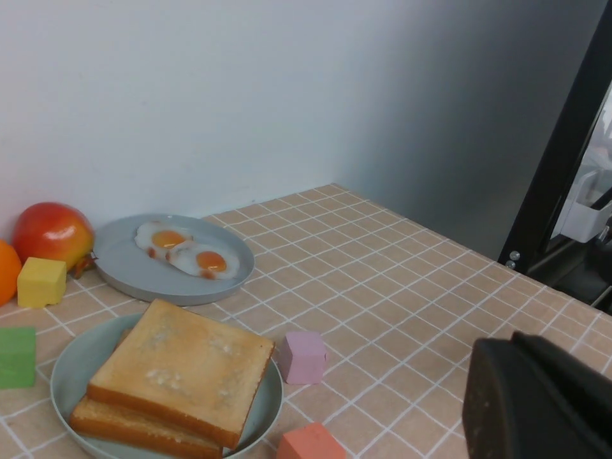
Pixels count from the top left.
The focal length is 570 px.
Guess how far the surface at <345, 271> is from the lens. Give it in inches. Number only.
30.4
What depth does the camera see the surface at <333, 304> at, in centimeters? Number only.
68.7
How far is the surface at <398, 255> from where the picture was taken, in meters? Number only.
0.860
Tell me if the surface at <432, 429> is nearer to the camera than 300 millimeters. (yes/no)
no
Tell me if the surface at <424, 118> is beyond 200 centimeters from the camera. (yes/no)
no
